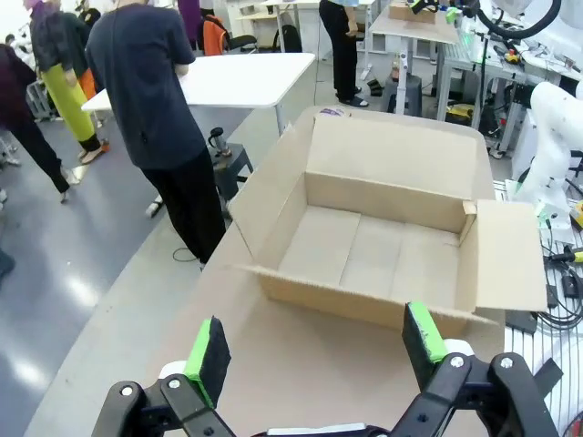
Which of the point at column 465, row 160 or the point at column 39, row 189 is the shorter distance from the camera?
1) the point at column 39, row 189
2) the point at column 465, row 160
2
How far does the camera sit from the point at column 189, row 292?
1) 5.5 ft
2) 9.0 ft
1
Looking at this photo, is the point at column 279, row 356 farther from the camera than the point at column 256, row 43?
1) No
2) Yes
1
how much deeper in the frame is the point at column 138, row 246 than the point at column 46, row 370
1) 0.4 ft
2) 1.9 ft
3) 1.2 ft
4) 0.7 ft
2
